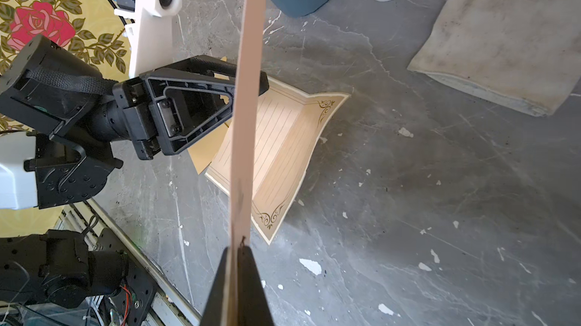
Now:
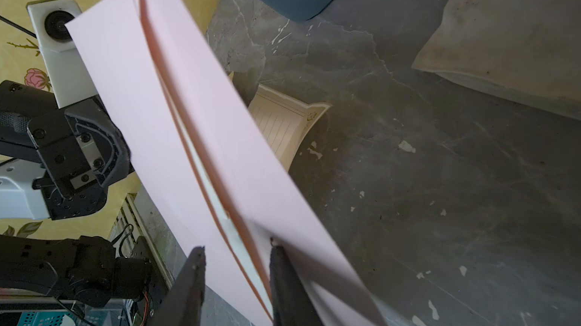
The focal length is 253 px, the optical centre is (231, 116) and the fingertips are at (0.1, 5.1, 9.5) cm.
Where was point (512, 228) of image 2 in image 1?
[489, 191]
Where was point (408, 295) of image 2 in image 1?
[414, 248]
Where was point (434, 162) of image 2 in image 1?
[429, 144]
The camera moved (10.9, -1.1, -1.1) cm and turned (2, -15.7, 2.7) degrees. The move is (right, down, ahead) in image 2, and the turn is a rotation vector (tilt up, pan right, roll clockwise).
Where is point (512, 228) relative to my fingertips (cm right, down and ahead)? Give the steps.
Same point in image 1: (489, 191)
Lens distortion: small
Without the rotation = (489, 191) rotated by (-2, 15.7, -2.7) degrees = (705, 218)
Shift in x = 705 - 512 = 193 px
Pixels from centre = 705 - 231 = 474 px
Depth = (focal length × move right - pixels from centre × move ahead) / shift = (253 × 10.9 - 474 × (-1.1)) / 193 = (2757.7 - (-521.4)) / 193 = 3279.1 / 193 = 17.0 cm
Right of the camera ≈ 18.9 cm
Down from the camera ≈ 7.1 cm
From the fingertips = (right, down, depth) - fingertips = (18.9, 7.1, 17.0) - (0.1, 5.1, 9.5) = (18.8, 2.0, 7.5) cm
Between the fingers? no
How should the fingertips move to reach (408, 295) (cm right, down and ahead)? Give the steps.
Same point in image 1: (414, 248)
Lens distortion: small
Without the rotation = (414, 248) rotated by (-2, 15.7, -2.7) degrees = (566, 290)
Shift in x = 566 - 408 = 158 px
Pixels from centre = 566 - 231 = 335 px
Depth = (focal length × move right - pixels from centre × move ahead) / shift = (253 × 10.9 - 335 × (-1.1)) / 158 = (2757.7 - (-368.5)) / 158 = 3126.2 / 158 = 19.8 cm
Right of the camera ≈ 13.8 cm
Down from the camera ≈ 13.1 cm
From the fingertips = (right, down, depth) - fingertips = (13.8, 13.1, 19.8) - (0.1, 5.1, 9.5) = (13.7, 8.0, 10.3) cm
Between the fingers? no
